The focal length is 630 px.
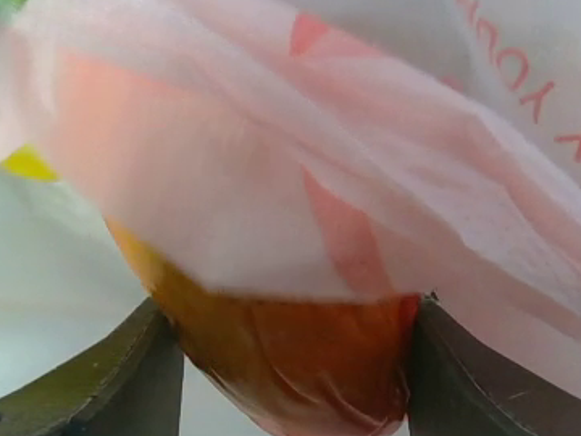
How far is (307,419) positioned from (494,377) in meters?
0.05

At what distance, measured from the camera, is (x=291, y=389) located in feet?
0.42

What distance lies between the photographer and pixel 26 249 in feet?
0.81

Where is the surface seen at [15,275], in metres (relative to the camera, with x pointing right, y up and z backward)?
(-0.106, -0.022, -0.245)

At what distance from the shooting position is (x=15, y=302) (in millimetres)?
245

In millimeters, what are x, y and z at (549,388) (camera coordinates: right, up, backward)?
(37, -24, -89)

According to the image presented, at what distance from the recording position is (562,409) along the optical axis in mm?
80

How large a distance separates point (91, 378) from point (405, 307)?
2.76 inches

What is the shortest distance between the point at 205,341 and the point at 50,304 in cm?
13.6

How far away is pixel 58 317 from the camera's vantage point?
0.801 feet

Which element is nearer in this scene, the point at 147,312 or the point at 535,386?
the point at 535,386

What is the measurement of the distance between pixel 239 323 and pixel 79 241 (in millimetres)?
140

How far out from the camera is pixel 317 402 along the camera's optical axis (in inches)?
5.16

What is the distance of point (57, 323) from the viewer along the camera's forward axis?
0.803 feet

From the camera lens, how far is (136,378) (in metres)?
0.10
